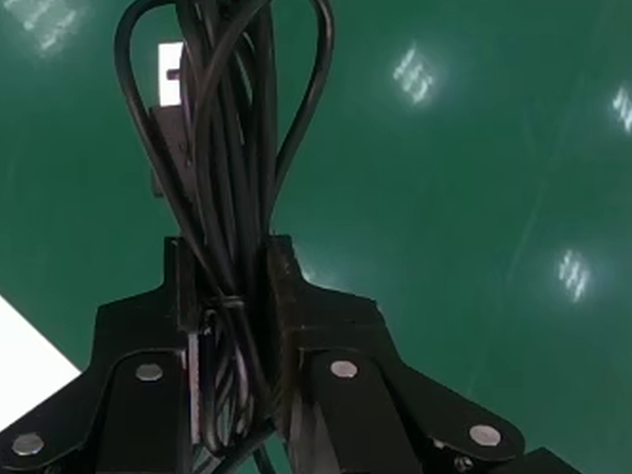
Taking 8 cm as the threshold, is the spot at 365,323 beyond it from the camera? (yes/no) yes
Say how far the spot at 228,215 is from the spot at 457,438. 6.4 cm
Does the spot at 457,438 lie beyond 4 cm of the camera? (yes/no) yes
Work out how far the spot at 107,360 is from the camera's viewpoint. 11.7 cm
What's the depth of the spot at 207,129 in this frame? 14.9 cm
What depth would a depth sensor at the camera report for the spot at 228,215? 15.2 cm
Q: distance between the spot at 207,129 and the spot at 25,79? 44.9 cm
